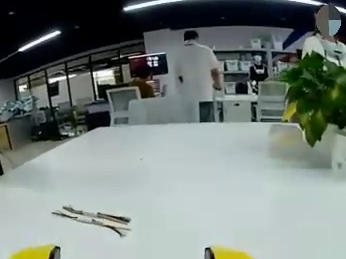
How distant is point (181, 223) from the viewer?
0.336m

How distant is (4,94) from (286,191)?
6968 mm

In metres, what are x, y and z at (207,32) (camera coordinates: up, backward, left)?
(2.691, -5.412, -1.058)

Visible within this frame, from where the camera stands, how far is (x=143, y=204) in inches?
15.72

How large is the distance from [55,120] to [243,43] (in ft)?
17.607

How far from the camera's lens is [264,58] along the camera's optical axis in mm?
5144

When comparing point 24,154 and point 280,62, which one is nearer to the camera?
point 24,154

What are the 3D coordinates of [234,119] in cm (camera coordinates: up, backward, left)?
(15.6, -293.1, -88.1)

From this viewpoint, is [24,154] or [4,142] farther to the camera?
[4,142]

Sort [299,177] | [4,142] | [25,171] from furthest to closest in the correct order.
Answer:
[4,142], [25,171], [299,177]

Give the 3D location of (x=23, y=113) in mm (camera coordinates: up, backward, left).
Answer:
(552, -4595, 3909)

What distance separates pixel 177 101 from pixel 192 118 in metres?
0.138

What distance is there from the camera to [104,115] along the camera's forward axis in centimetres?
457.4

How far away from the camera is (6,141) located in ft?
12.612

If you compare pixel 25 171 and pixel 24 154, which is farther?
pixel 24 154

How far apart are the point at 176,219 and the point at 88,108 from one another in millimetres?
4853

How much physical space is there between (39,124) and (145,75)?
3223mm

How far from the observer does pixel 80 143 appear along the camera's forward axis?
3.136 feet

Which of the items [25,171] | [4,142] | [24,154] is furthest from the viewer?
[4,142]

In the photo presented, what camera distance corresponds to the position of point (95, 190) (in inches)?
18.26

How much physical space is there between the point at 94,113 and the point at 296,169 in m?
4.683

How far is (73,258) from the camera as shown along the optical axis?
0.798ft

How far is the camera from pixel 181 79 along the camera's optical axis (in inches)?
107.04
